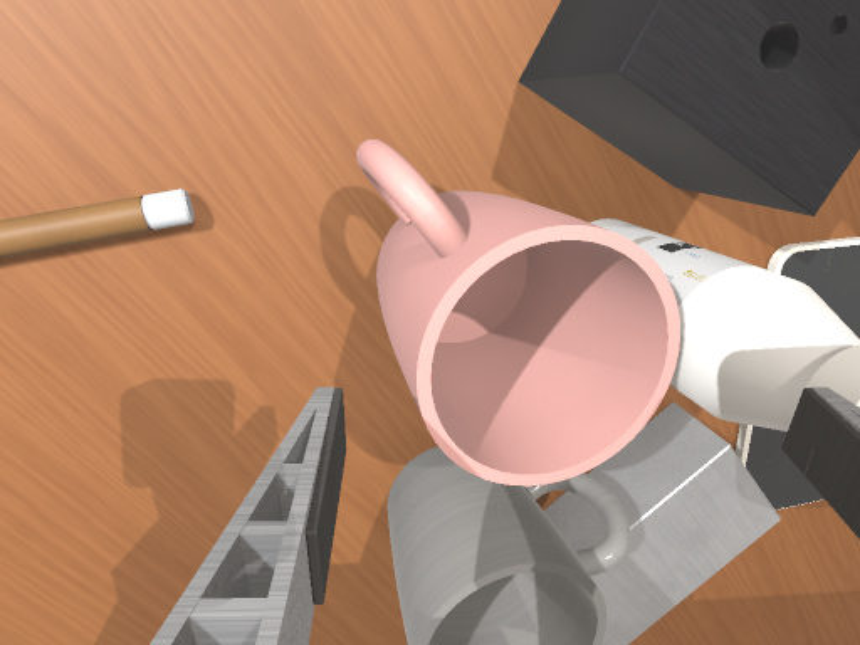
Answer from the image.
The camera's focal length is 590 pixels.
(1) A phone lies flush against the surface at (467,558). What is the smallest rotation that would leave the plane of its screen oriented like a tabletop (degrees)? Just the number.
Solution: 89
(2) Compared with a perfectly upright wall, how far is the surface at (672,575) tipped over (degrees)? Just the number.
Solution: 90
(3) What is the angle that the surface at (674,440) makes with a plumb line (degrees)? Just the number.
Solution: 0
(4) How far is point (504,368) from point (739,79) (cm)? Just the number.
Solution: 12.6
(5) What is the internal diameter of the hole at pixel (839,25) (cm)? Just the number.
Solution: 0.6
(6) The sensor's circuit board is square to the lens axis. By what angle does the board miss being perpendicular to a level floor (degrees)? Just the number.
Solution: 66
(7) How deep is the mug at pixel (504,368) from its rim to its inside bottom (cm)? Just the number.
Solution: 9.5
